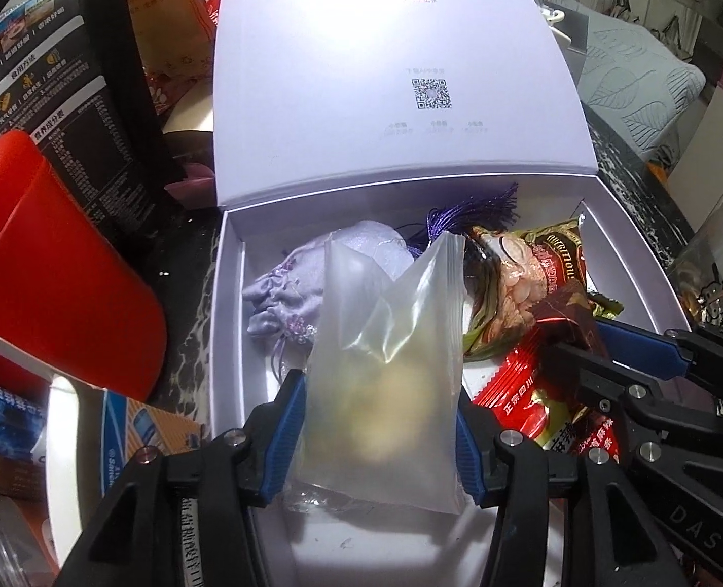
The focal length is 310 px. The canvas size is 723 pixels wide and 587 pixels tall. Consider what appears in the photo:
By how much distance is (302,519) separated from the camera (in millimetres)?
113

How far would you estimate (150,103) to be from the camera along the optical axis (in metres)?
0.137

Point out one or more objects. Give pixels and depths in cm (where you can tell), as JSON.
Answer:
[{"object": "lilac box", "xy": [228, 308], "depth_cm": 12.1}, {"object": "red canister", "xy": [41, 258]}, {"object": "black printed pouch", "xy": [67, 80]}, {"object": "purple tassel", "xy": [477, 208], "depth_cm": 15.1}, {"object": "lilac drawstring pouch", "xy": [290, 292], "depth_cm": 12.5}, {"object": "gold-and-red nut packet", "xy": [529, 279], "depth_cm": 12.7}]

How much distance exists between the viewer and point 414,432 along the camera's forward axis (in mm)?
92

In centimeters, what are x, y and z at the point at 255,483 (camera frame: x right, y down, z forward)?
(-2.6, 4.6, 6.2)

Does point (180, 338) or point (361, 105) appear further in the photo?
point (180, 338)

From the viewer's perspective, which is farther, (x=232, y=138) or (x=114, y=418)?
(x=232, y=138)

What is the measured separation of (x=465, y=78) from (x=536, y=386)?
16.0 cm

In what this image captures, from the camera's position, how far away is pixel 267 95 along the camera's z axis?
12.7cm

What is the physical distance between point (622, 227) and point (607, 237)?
1.4 centimetres

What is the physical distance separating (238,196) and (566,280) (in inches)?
6.33

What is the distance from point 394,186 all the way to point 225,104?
98 mm

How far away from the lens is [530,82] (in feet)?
0.439

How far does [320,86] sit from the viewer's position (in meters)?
0.128

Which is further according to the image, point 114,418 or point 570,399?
point 570,399

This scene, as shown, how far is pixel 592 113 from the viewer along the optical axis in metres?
0.327

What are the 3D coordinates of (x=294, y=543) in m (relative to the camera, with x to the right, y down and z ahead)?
(-0.032, 0.115, 0.107)

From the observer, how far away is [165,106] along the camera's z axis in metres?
0.184
